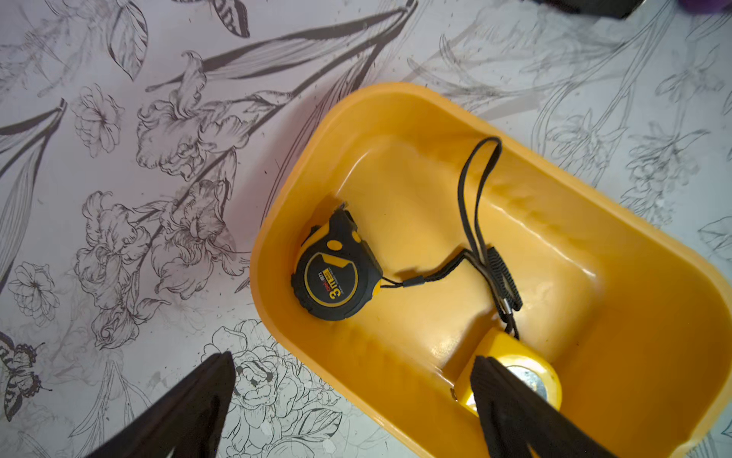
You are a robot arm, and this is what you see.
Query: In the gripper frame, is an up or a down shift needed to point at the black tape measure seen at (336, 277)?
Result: For pointing at the black tape measure seen at (336, 277), the required vertical shift in the gripper's frame is down.
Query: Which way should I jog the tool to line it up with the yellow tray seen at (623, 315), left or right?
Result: I'd say right.
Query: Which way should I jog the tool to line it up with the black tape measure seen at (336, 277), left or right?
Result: I'd say left.
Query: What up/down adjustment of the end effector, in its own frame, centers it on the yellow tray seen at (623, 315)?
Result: The up/down offset of the yellow tray seen at (623, 315) from the tool axis, in the tool frame, is 4.1 cm down.
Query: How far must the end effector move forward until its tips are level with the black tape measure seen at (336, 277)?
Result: The black tape measure seen at (336, 277) is 8.4 cm ahead.
